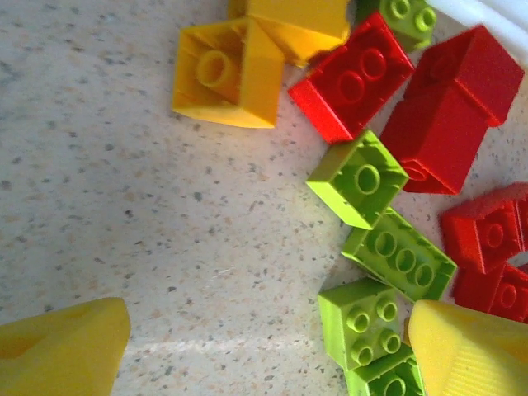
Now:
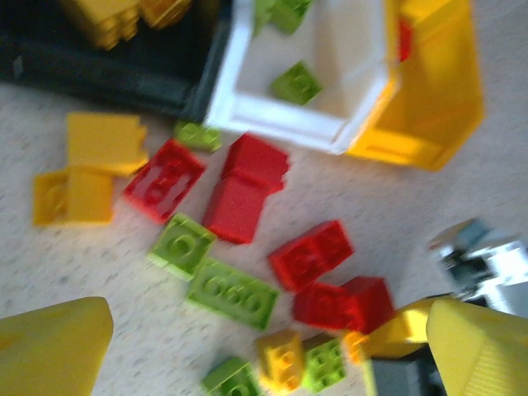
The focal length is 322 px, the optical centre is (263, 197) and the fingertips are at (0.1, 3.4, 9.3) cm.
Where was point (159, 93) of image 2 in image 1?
out of view
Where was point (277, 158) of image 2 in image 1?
[511, 74]
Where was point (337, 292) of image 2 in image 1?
[524, 281]
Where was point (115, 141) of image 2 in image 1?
out of view
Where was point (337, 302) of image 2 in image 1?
[520, 294]
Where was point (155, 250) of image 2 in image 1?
[333, 178]
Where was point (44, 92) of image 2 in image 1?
out of view
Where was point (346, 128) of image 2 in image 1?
out of view
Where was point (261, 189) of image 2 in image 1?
[479, 116]
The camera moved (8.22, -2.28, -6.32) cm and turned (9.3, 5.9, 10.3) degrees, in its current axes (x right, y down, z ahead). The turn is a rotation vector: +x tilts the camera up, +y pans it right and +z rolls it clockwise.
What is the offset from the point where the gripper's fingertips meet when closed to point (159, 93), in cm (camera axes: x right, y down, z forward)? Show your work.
Match in image 1: out of view, so can't triangulate
Depth by eye: about 20.1 cm
Right of the camera = (x - centre x) * depth / focal length = (159 - 263) * 20.1 / 322 = -6.5 cm
Down from the camera = (y - centre y) * depth / focal length = (93 - 197) * 20.1 / 322 = -6.5 cm
Offset = (right, down, depth) - fingertips = (-6.5, -6.5, 20.1) - (0.1, 3.4, 9.3) = (-6.6, -9.9, 10.8) cm
If I closed now, would that point be between the fingertips? no
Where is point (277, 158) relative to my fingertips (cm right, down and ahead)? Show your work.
Match in image 1: (511, 74)
Lens distortion: small
Without the rotation = (511, 74) rotated by (-9.3, -5.9, -10.3) degrees = (433, 102)
Shift in x = 433 - 277 = 156 px
Pixels from centre = 433 - 263 = 170 px
Depth = (focal length * move right - pixels from centre * move ahead) / shift = (322 * 8.22 - 170 * (-6.32)) / 156 = (2646.84 - (-1074.4)) / 156 = 3721.24 / 156 = 23.9 cm
Right of the camera = (x - centre x) * depth / focal length = (277 - 263) * 23.9 / 322 = 1.0 cm
Down from the camera = (y - centre y) * depth / focal length = (158 - 197) * 23.9 / 322 = -2.9 cm
Offset = (right, down, depth) - fingertips = (1.0, -2.9, 23.9) - (0.1, 3.4, 9.3) = (0.9, -6.3, 14.6) cm
If I closed now, would that point be between the fingertips? no
